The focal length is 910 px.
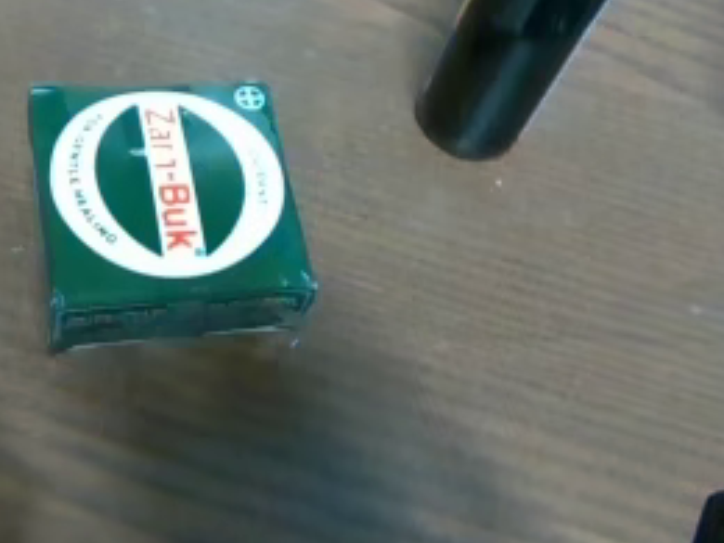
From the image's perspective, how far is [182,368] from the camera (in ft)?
0.710

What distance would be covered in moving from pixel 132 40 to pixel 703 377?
7.43 inches

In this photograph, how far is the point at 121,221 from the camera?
0.660 feet

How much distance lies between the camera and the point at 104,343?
213 millimetres

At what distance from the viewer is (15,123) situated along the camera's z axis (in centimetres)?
23.9

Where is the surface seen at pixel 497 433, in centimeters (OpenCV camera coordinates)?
(3.2, 4.0, 23.3)

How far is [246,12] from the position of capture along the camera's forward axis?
286mm

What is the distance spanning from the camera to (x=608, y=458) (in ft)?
0.780

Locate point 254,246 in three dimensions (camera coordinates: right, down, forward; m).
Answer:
(-0.025, -0.006, 0.209)

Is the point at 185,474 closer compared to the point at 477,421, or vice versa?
the point at 185,474

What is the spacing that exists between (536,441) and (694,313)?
7.0 centimetres

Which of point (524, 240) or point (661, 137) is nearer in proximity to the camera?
point (524, 240)

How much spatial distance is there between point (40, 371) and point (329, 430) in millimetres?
70

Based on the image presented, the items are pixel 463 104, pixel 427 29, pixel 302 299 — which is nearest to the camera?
pixel 302 299

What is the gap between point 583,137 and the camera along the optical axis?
297 millimetres

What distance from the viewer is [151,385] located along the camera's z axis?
212 millimetres

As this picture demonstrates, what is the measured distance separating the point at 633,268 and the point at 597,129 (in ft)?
0.172

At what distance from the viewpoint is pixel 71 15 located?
0.265 meters

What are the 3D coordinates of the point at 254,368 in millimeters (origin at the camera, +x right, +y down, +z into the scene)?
(-27, 24, 222)

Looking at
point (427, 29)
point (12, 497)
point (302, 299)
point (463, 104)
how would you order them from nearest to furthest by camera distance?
point (12, 497)
point (302, 299)
point (463, 104)
point (427, 29)

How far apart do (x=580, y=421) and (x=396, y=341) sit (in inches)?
1.99

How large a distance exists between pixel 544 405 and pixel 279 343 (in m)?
0.070
